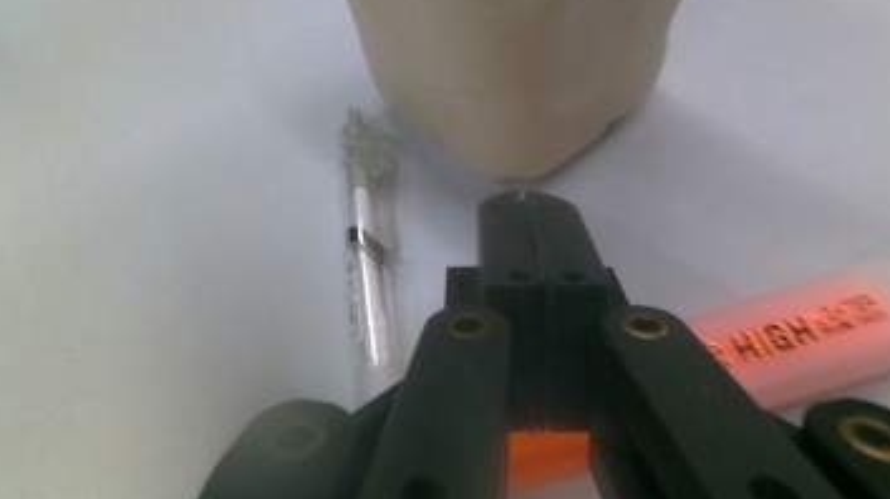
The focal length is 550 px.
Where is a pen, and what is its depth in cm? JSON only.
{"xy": [364, 142], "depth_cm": 18.0}
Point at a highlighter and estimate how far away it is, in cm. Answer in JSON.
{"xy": [868, 318], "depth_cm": 12.5}
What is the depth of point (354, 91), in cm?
20.6
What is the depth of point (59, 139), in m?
0.20
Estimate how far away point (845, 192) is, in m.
0.16
